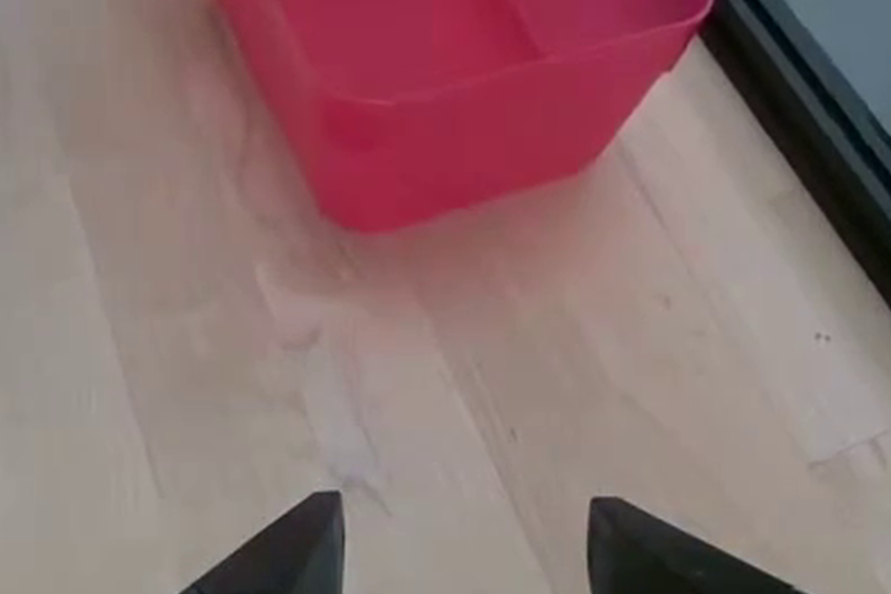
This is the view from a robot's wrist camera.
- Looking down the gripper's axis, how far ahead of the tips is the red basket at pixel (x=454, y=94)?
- About 113mm along the axis.
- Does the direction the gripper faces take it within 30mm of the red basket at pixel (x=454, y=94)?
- No.
